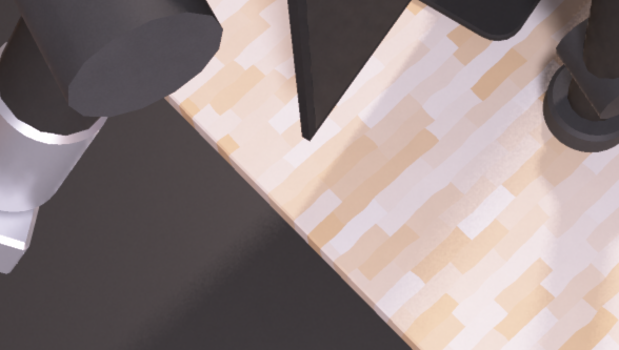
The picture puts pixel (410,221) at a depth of 107.1 cm.
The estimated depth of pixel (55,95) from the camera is 47.7 cm.
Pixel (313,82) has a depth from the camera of 92.3 cm.
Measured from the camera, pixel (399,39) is 113.0 cm away.
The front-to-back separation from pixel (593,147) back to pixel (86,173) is 70.8 cm.
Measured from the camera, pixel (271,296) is 170.9 cm away.
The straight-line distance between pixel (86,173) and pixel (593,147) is 90.8 cm.
